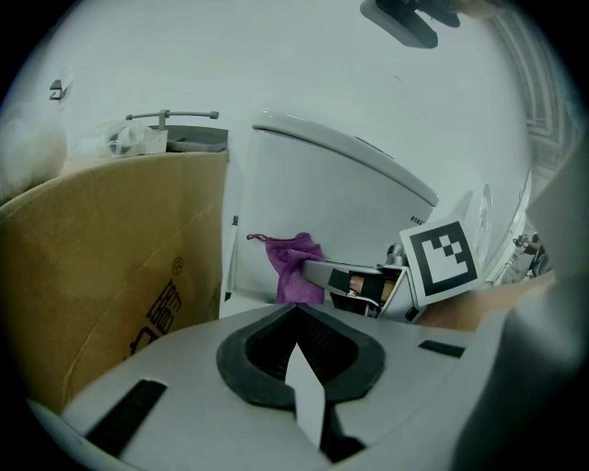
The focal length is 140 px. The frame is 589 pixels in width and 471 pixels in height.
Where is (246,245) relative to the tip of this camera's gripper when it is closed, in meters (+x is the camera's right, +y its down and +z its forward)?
(-0.089, -0.036, 0.112)

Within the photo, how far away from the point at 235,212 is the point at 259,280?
0.249 metres

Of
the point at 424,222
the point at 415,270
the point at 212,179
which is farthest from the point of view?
the point at 212,179

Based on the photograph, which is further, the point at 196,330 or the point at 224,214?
the point at 224,214

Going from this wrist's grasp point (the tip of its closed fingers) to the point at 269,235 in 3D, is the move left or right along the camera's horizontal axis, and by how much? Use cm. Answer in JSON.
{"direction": "left", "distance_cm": 4.9}

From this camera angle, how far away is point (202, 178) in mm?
234

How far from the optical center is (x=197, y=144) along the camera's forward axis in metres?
0.231

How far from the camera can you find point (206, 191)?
26.6 centimetres

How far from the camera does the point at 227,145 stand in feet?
1.028

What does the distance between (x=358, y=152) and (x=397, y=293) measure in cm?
16.8

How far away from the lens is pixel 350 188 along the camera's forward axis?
0.597 ft

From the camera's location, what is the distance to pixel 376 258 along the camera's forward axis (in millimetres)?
255

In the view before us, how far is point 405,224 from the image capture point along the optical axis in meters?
0.221

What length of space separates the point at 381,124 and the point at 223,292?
77.2 cm

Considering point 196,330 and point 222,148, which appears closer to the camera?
point 196,330

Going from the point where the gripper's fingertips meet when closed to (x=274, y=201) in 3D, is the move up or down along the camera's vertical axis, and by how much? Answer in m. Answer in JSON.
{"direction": "up", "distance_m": 0.099}

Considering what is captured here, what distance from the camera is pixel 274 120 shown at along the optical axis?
13.4 centimetres

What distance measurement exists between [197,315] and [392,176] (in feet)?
1.691

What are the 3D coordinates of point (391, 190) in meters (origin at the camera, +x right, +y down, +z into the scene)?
(0.150, -0.069, 0.187)

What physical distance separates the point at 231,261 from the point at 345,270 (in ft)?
1.437

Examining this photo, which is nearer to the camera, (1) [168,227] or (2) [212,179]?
(1) [168,227]

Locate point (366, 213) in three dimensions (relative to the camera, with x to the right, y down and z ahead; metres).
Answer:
(0.112, -0.033, 0.204)

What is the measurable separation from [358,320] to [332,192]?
15.7 centimetres

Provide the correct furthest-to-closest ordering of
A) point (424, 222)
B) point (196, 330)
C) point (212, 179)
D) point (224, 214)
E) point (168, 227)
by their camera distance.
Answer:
point (224, 214), point (212, 179), point (424, 222), point (168, 227), point (196, 330)

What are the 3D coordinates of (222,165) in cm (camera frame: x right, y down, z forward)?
(-18.1, -17.4, 30.2)

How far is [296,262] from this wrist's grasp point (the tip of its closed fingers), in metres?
0.082

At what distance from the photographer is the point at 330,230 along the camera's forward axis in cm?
21.5
